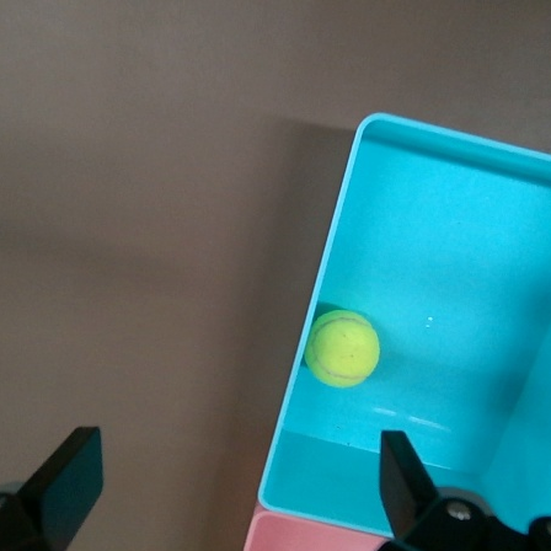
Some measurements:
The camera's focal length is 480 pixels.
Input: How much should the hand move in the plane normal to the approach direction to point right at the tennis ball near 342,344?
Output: The gripper should go 66 millimeters right and 27 millimeters down.
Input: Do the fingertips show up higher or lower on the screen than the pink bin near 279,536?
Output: The fingertips are higher in the picture.
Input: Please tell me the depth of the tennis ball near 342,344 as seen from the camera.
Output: It's roughly 380 millimeters from the lens.
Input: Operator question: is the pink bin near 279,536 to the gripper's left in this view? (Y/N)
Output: N
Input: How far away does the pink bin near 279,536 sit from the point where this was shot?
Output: About 504 millimeters.
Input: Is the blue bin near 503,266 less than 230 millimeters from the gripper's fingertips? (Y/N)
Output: N
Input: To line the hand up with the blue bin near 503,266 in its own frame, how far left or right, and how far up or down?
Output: To line the gripper up with the blue bin near 503,266 in its own frame, it should move 213 millimeters right and 31 millimeters up.
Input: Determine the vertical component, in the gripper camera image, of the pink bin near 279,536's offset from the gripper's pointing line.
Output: Approximately 265 millimeters down.
